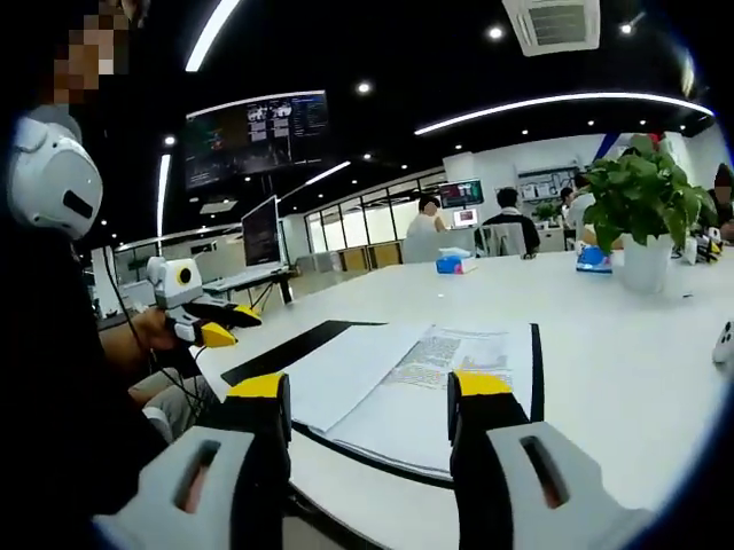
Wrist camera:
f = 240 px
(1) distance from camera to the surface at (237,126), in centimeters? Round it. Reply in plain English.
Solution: Depth: 71 centimeters.
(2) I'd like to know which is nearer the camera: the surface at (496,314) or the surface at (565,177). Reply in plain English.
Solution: The surface at (496,314).
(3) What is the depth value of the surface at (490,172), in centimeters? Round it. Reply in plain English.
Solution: 433 centimeters or so.
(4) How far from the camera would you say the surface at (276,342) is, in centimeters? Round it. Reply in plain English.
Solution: Its depth is about 52 centimeters.
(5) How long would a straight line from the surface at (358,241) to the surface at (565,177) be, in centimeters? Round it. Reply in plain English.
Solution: roughly 488 centimeters
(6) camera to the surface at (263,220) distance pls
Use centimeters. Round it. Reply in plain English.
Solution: It's about 81 centimeters away.
